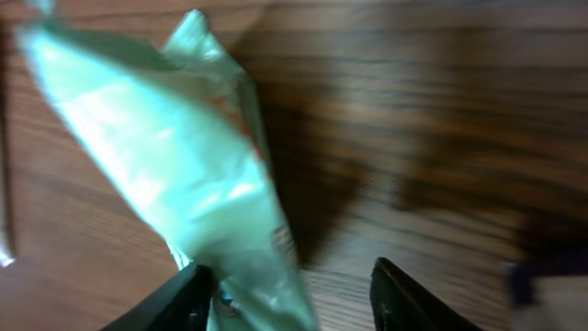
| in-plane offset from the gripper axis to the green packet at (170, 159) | left 0.034 metres, up 0.037 metres |
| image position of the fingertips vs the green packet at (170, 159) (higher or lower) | lower |
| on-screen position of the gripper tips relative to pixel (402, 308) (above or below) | above |
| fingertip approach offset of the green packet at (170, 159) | 0.006 metres |
